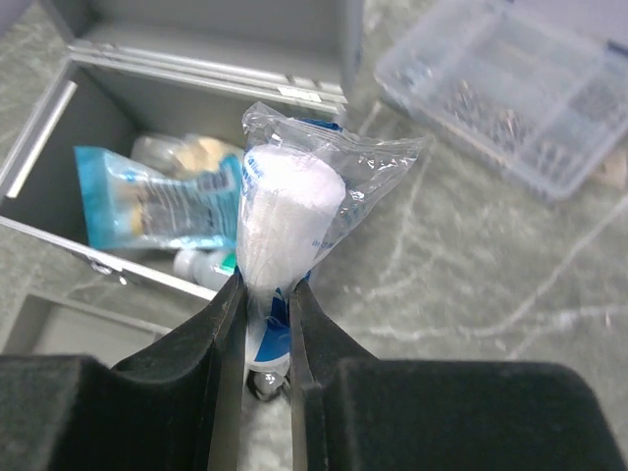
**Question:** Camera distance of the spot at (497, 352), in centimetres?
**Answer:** about 35.3 cm

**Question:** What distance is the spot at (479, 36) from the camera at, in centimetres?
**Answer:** about 39.7 cm

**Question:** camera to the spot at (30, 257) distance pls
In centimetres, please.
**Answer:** about 43.3 cm

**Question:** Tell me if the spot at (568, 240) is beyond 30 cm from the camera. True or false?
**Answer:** true

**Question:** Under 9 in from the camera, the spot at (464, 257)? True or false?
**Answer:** false

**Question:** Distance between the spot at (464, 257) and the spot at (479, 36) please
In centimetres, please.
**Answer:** about 20.3 cm

